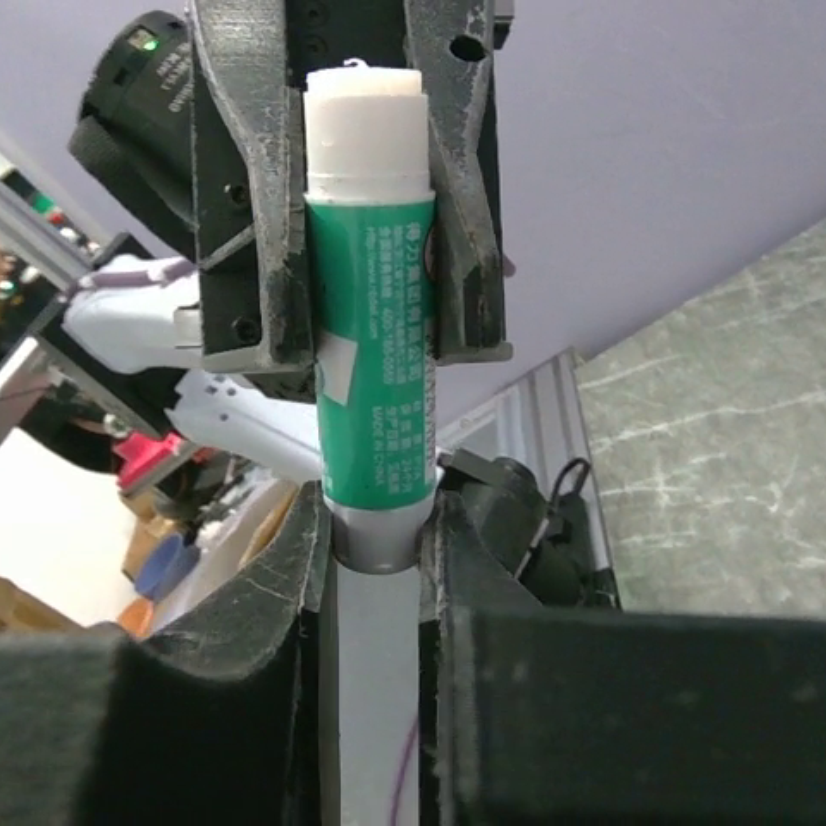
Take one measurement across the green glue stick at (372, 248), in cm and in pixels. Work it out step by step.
Real size ~ 7.8 cm
Endpoints: (366, 65), (383, 571)
Apparent size = sqrt((383 - 366)**2 + (571 - 65)**2) = 506 px
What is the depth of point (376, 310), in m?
0.107
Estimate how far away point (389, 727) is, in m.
0.585
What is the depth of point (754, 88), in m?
0.595
